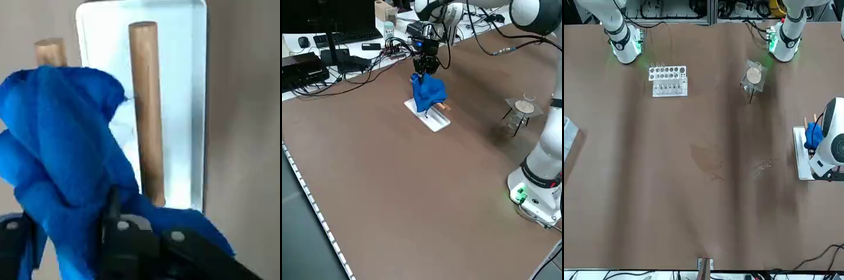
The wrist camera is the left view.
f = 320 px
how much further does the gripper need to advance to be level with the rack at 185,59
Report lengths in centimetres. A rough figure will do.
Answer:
11 cm
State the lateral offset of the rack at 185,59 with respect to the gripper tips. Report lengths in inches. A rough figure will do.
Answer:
3 in right
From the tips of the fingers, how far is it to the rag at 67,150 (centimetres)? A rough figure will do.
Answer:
5 cm
